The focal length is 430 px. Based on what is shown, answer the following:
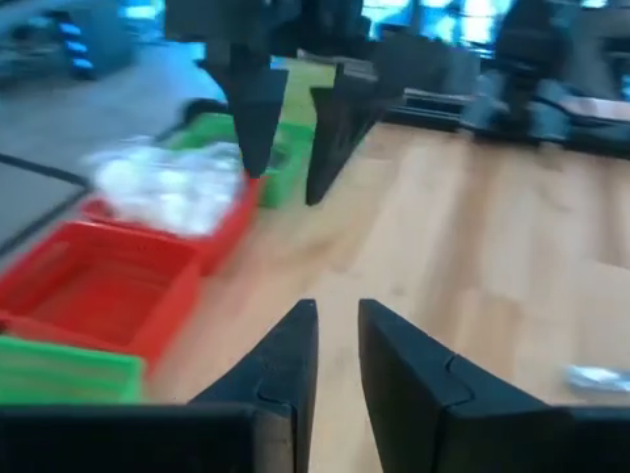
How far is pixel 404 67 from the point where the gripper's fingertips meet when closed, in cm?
12.1

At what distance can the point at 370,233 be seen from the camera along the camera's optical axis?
450mm

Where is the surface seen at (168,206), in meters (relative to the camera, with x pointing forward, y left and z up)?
(0.408, 0.142, 0.029)

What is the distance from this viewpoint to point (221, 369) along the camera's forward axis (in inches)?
13.00

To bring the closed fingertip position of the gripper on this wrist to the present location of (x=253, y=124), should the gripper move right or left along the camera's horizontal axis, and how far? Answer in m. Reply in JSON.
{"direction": "left", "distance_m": 0.045}

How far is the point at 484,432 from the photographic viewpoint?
0.157 ft

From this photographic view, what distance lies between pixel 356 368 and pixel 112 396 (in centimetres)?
18.0

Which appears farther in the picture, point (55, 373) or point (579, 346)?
point (579, 346)

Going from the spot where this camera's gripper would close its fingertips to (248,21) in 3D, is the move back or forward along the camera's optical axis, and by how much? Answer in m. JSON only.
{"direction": "forward", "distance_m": 0.063}

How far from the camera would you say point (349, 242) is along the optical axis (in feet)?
1.443

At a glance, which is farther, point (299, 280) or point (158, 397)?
point (299, 280)

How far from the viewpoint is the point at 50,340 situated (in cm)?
30.0

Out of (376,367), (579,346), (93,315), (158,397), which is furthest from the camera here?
(93,315)

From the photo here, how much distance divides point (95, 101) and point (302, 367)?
11.216 ft

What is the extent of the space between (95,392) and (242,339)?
114 millimetres

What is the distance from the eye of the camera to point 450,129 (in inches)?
24.16

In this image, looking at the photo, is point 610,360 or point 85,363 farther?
point 610,360

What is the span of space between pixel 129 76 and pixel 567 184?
3.510 meters

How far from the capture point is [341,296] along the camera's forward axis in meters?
0.384

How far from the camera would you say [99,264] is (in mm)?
408

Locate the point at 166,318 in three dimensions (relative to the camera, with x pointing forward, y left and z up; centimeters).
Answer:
(32.0, 11.4, -6.2)

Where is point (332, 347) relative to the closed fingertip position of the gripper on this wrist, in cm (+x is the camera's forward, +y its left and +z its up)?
(23.4, -0.7, -7.0)

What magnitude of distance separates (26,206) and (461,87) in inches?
91.00

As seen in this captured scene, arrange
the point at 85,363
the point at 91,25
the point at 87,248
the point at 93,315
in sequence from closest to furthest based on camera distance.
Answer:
the point at 85,363 → the point at 93,315 → the point at 87,248 → the point at 91,25

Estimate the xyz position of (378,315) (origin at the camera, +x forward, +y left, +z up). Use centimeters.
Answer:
(9.3, -1.4, -1.7)

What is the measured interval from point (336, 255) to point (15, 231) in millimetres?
1959

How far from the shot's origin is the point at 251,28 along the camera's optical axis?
0.177 m
